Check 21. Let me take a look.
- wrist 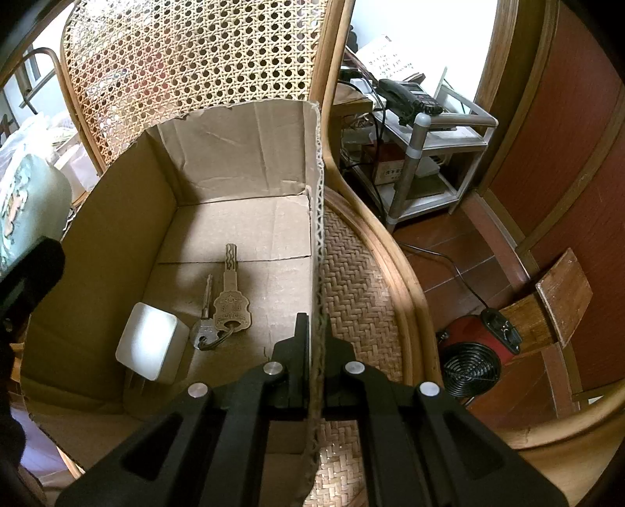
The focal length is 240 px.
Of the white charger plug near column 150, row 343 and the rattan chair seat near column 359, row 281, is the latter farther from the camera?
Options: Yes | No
Yes
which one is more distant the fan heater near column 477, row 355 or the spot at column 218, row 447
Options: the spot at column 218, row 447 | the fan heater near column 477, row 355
the fan heater near column 477, row 355
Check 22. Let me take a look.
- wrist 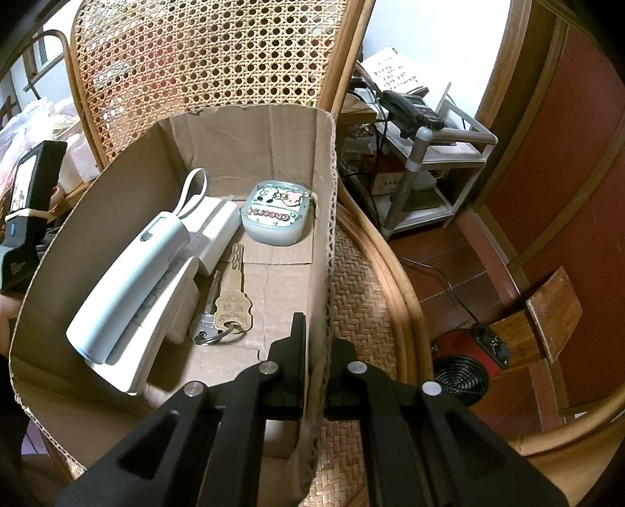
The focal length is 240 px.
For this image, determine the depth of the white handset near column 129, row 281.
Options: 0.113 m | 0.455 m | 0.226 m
0.113 m
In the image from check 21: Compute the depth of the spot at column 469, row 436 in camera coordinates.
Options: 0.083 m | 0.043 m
0.043 m
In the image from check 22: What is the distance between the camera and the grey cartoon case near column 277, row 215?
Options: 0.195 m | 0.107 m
0.195 m
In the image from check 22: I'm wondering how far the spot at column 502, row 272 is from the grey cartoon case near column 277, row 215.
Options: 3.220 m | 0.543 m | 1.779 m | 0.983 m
0.983 m
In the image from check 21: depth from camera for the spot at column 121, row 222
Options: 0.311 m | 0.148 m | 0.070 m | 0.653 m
0.148 m
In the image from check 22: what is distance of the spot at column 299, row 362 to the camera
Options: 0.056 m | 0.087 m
0.087 m
